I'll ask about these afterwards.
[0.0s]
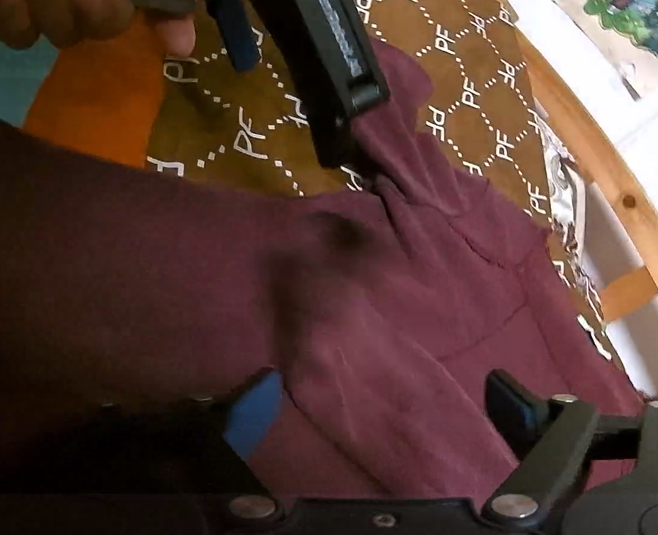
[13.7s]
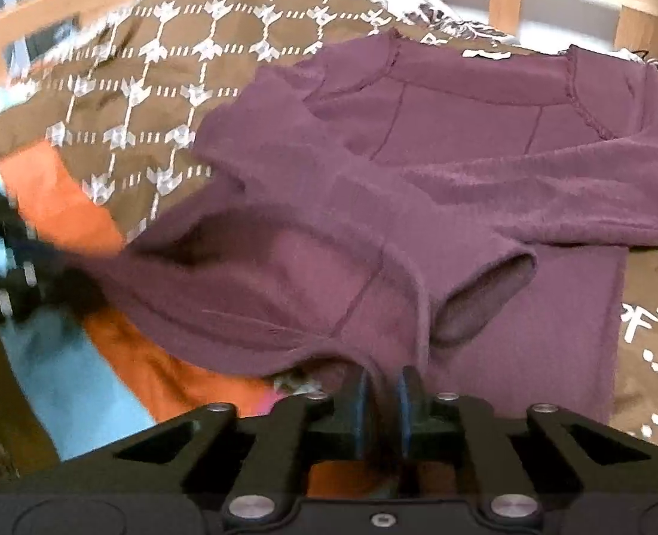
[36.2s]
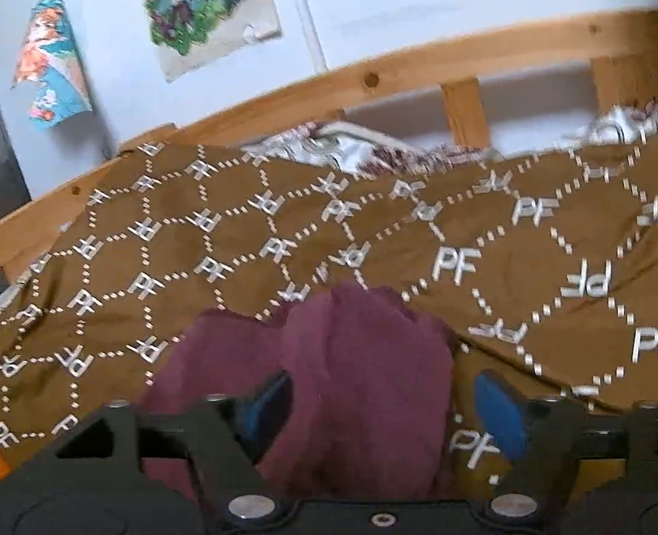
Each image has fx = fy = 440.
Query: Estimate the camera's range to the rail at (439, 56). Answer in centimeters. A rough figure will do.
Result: 48 centimetres.
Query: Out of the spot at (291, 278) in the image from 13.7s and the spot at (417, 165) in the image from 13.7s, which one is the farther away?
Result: The spot at (417, 165) in the image from 13.7s.
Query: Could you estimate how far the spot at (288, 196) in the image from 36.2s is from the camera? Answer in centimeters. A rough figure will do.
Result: 50 centimetres.
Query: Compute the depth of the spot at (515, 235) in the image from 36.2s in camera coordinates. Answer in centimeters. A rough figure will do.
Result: 30 centimetres.
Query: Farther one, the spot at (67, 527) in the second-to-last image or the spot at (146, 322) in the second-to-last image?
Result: The spot at (146, 322) in the second-to-last image.
